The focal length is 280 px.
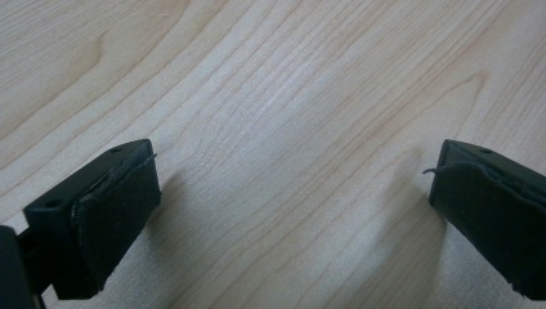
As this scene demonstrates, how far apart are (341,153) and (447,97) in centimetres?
5.2

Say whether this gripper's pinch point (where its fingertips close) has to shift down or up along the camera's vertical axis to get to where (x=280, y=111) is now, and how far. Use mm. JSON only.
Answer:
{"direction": "up", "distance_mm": 19}

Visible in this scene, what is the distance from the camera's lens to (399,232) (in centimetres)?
9.2

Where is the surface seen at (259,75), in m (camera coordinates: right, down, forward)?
(-0.006, -0.033, 0.116)

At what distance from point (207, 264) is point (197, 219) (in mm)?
15

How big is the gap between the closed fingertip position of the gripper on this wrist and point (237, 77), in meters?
0.04

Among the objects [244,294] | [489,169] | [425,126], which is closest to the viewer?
[489,169]

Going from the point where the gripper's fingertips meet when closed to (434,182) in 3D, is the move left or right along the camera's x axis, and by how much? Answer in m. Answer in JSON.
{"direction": "right", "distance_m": 0.042}

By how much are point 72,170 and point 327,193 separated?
92 mm

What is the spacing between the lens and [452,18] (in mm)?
129

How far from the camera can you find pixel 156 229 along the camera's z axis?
0.303ft

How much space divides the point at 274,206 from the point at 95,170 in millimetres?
54

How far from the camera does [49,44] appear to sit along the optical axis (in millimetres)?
122

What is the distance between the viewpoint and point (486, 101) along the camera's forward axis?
0.11 m

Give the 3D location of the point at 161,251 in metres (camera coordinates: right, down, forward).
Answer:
(-0.036, 0.031, 0.090)

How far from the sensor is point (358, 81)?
115 millimetres

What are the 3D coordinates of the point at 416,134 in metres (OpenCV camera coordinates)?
(0.054, -0.008, 0.106)

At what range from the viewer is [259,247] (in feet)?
0.29

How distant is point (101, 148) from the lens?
104mm

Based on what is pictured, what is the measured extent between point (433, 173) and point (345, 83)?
0.05 metres

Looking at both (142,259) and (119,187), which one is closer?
(119,187)

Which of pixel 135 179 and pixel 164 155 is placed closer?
pixel 135 179

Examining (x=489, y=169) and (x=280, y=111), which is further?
(x=280, y=111)

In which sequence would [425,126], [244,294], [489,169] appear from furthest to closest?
[425,126], [244,294], [489,169]

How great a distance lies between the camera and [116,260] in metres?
0.07

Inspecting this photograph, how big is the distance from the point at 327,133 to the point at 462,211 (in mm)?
50

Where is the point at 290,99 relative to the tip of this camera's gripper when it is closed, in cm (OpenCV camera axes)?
(-0.3, -2.4, 0.0)
